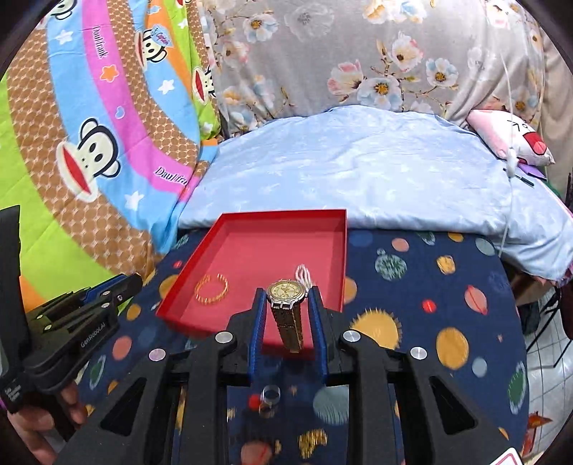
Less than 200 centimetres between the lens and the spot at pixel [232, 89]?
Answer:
yes
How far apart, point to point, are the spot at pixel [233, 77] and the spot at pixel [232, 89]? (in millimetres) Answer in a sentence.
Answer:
Taking depth into account, the spot at pixel [233, 77] and the spot at pixel [232, 89] are 70 millimetres apart.
